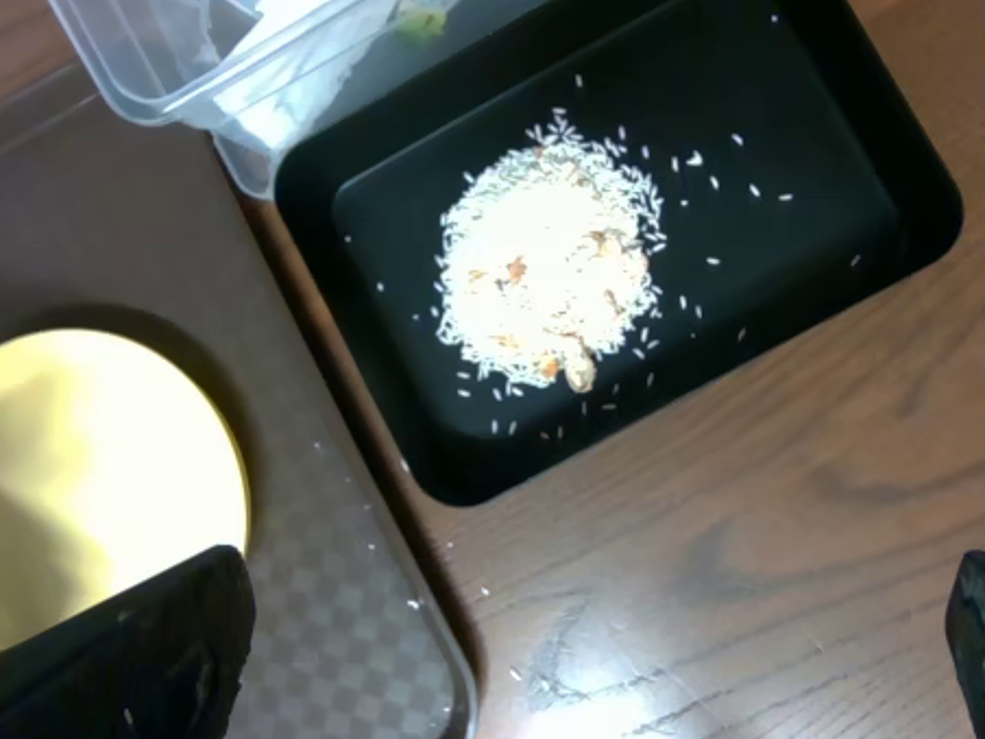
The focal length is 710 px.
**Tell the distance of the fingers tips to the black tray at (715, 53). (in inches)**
The black tray at (715, 53) sits 12.7 inches from the gripper's fingertips.

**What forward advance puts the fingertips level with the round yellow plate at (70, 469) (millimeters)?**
Measured along the approach axis, the fingertips are short of the round yellow plate at (70, 469) by 231 millimeters.

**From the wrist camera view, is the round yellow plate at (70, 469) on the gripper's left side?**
Yes

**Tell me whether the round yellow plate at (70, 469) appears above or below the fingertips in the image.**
In the image, the round yellow plate at (70, 469) is above the fingertips.

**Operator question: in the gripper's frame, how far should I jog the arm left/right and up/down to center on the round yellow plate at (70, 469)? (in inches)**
In the gripper's frame, pointing the fingers straight at the round yellow plate at (70, 469) calls for a shift of 10.7 inches left and 5.3 inches down.

